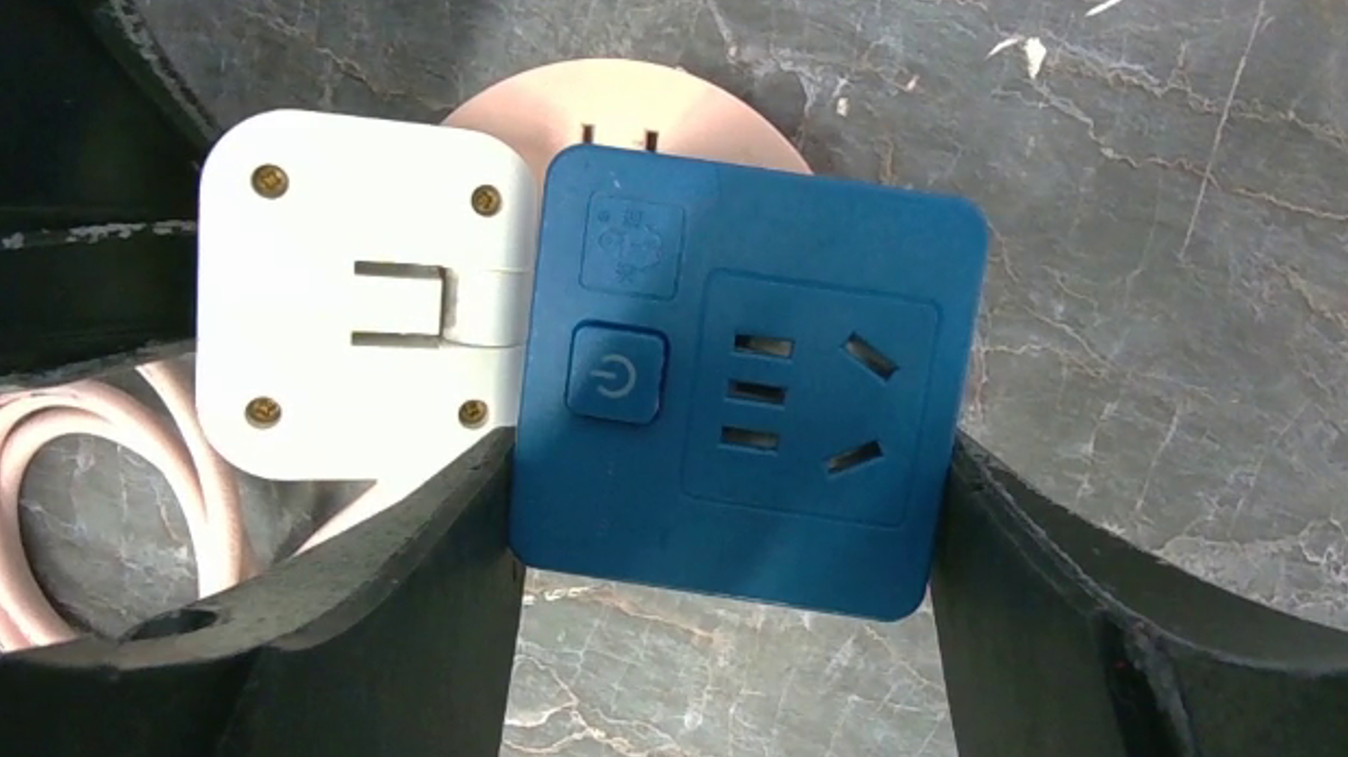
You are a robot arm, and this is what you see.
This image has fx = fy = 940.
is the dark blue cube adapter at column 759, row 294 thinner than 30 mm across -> nope
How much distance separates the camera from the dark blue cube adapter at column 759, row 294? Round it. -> 12 cm
